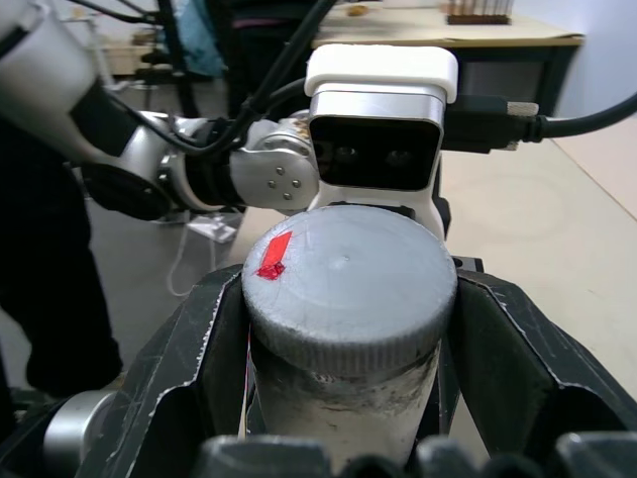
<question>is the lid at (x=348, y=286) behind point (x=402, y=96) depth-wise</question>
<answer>No.</answer>
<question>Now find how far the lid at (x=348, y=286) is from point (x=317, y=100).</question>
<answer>6.7 cm.</answer>
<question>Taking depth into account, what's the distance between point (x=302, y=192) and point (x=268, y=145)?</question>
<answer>3.7 cm.</answer>
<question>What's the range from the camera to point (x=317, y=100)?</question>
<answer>12.4 cm.</answer>
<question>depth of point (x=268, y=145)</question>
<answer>25.4 cm.</answer>
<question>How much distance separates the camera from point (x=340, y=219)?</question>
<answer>10.3 cm.</answer>
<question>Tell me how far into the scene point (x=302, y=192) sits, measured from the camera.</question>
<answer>26.2 cm.</answer>
